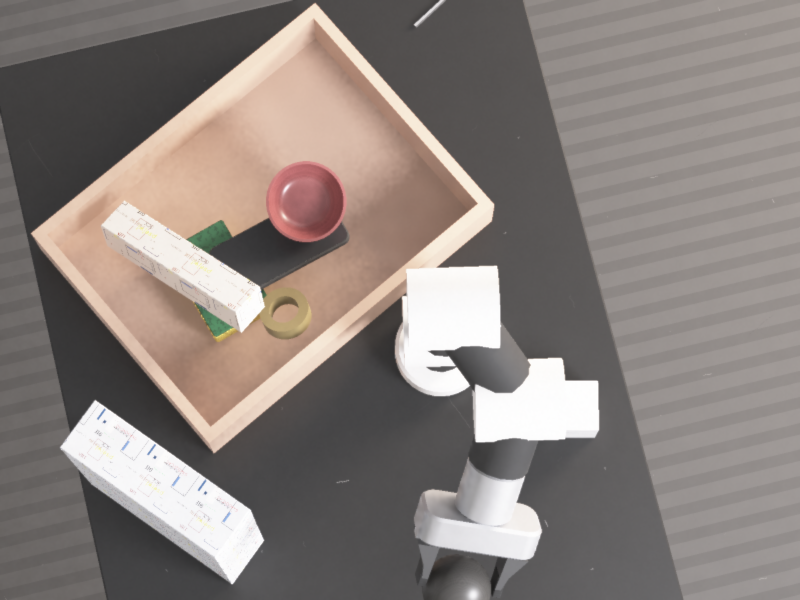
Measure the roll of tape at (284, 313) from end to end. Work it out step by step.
Physical span ≈ 5.4 cm
Edges: (262, 322), (308, 304)
Apparent span = sqrt((308 - 262)^2 + (322 - 304)^2) = 49 px
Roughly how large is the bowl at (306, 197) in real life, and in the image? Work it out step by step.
Physical span ≈ 8.6 cm
Edges: (306, 161), (306, 241)
Apparent span = 241 - 161 = 80 px
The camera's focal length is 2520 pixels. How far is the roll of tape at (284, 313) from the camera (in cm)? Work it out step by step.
Depth = focal length * physical span / apparent span = 2520 * 5.4 / 49 = 277.7 cm
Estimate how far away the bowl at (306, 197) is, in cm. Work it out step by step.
Depth = focal length * physical span / apparent span = 2520 * 8.6 / 80 = 270.9 cm
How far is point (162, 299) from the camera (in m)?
2.77
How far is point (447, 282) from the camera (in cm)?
226.0
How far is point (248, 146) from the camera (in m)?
2.80
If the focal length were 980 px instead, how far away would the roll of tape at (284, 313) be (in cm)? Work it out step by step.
Depth = focal length * physical span / apparent span = 980 * 5.4 / 49 = 108.0 cm
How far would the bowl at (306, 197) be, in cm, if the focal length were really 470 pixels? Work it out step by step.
Depth = focal length * physical span / apparent span = 470 * 8.6 / 80 = 50.5 cm
